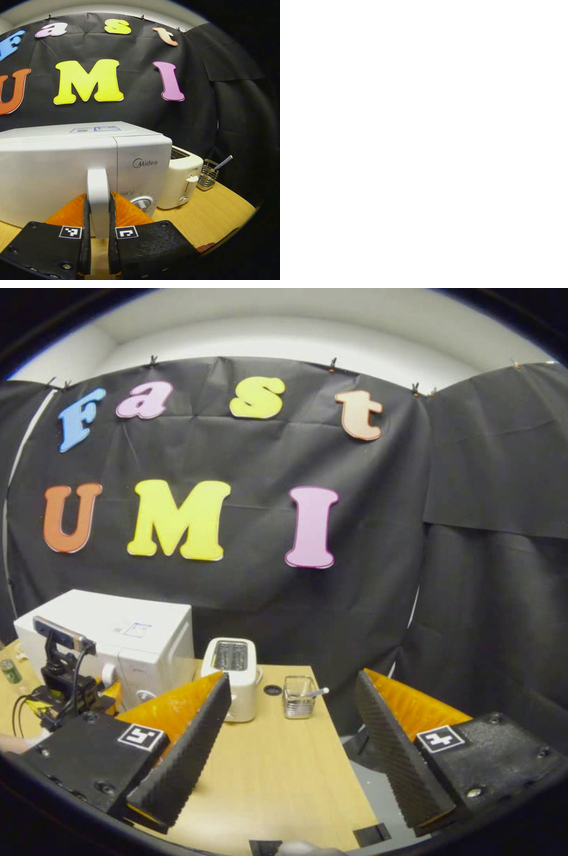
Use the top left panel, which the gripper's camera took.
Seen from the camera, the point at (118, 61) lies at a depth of 0.55 meters.
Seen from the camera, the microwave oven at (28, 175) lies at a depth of 0.09 meters.
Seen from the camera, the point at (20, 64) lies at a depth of 0.31 meters.
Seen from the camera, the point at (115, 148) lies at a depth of 0.13 meters.
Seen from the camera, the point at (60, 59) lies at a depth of 0.42 meters.
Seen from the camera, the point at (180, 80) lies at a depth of 0.68 meters.
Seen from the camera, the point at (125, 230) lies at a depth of 0.07 meters.
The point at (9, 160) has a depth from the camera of 0.08 meters.
